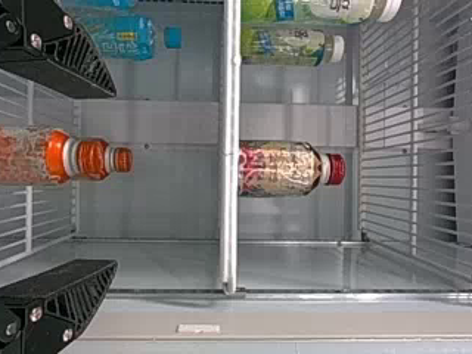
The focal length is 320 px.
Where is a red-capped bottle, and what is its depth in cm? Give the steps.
Position in the image: (283, 168)
Edges: (292, 142), (292, 195)
Apparent size = 195 - 142 = 53 px
Physical size ~ 6.0 cm
Depth = focal length * physical size / apparent size = 320 * 6.0 / 53 = 36.2 cm
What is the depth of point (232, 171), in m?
0.30
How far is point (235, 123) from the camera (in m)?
0.30
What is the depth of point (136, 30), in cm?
46.8
